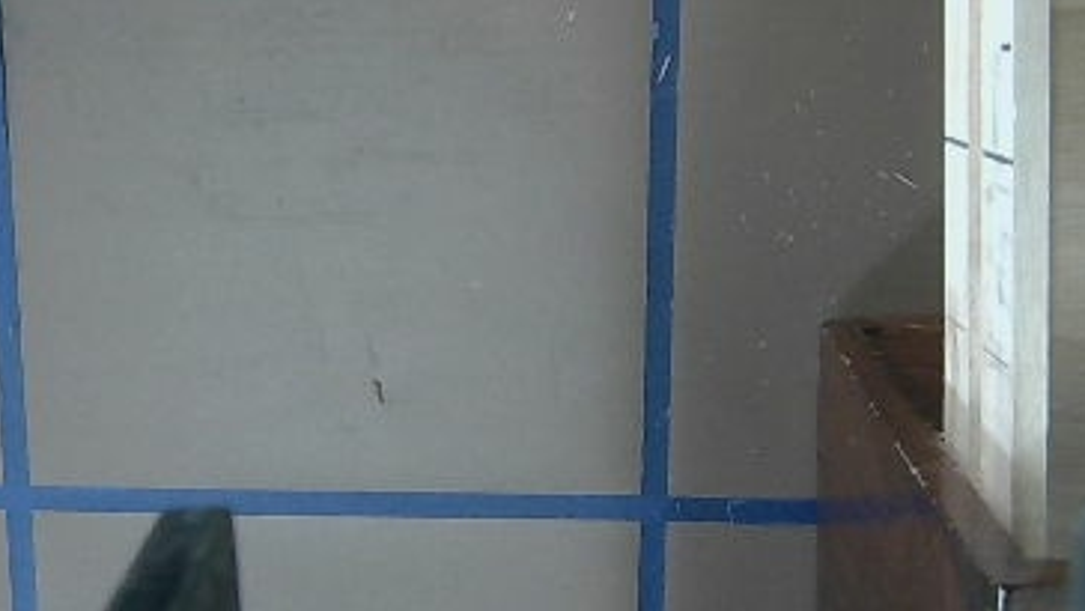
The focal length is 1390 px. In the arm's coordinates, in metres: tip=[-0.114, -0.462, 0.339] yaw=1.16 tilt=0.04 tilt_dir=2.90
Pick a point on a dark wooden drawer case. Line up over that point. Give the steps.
Dark wooden drawer case: at (889, 600)
Going straight down, the gripper lands at: (616, 140)
Error right in the image ~ 0.073 m
Error up in the image ~ -0.114 m
Image right, in the arm's axes = (cos(yaw), sin(yaw)) = (cos(1.16), sin(1.16)) = (0.399, 0.917)
Image up, in the arm's axes = (-sin(yaw), cos(yaw)) = (-0.917, 0.399)
Move = error right * image right + error up * image up = 0.073 * (0.399, 0.917) + (-0.114) * (-0.917, 0.399) = (0.134, 0.021) m
Goal = tip + move = (-0.114, -0.462) + (0.134, 0.021) = (0.020, -0.441) m
Distance to move = sqrt(0.134**2 + 0.021**2) = 0.136 m
Lined up before moving (within 0.02 m)? 0.136 >= 0.02, so no
